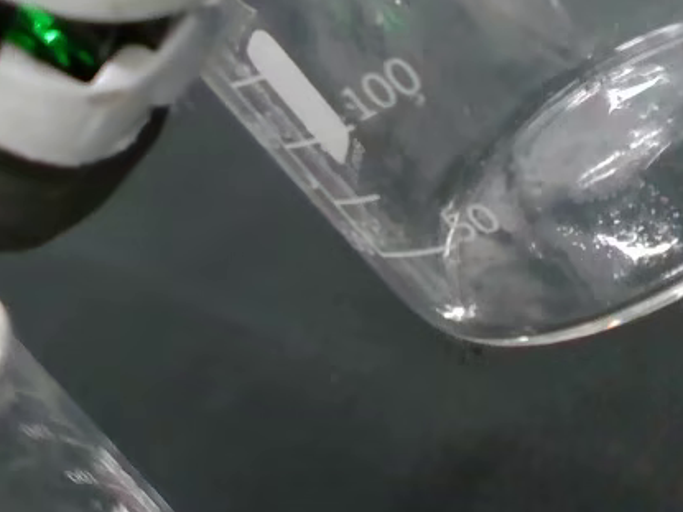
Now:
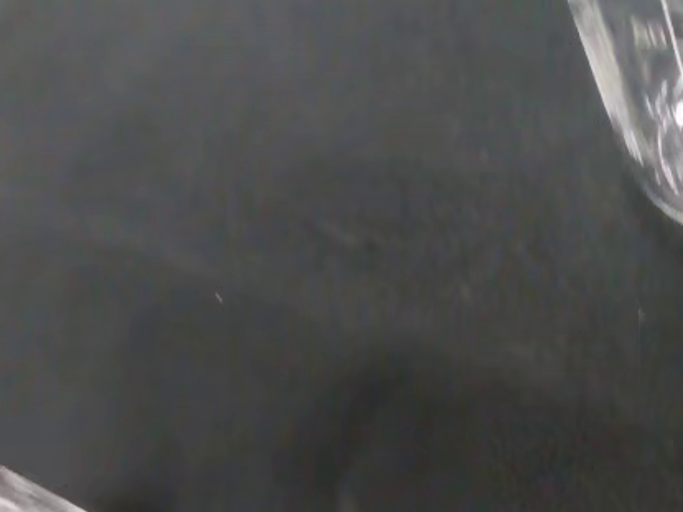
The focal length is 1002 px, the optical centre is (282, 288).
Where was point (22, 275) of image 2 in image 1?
[148, 337]
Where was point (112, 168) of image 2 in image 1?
[243, 256]
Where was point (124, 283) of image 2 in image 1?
[243, 353]
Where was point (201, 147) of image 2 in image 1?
[328, 246]
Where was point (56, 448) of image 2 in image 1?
[165, 488]
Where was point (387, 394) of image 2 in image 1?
[483, 473]
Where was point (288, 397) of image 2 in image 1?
[389, 466]
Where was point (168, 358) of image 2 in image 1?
[279, 420]
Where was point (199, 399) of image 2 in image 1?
[305, 459]
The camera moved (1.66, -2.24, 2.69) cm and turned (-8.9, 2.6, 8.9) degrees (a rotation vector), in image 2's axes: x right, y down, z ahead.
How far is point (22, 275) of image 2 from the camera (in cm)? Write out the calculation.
In image 1: (148, 337)
Lens distortion: small
Corrected for the turn = (148, 337) rotated by (8.9, -2.6, -8.9) degrees = (98, 205)
Parallax in x = 98 - 22 = 76 px
Pixels from centre = 98 - 282 = -184 px
Depth = (focal length × move right - pixels from centre × move ahead) / parallax = (1002 × 1.66 - (-184) × 2.69) / 76 = (1663.32 - (-494.96)) / 76 = 2158.28 / 76 = 28.4 cm
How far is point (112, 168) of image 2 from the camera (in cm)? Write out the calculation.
In image 1: (243, 256)
Lens distortion: small
Corrected for the turn = (243, 256) rotated by (8.9, -2.6, -8.9) degrees = (180, 109)
Parallax in x = 180 - 112 = 68 px
Pixels from centre = 180 - 282 = -102 px
Depth = (focal length × move right - pixels from centre × move ahead) / parallax = (1002 × 1.66 - (-102) × 2.69) / 68 = (1663.32 - (-274.38)) / 68 = 1937.7 / 68 = 28.5 cm
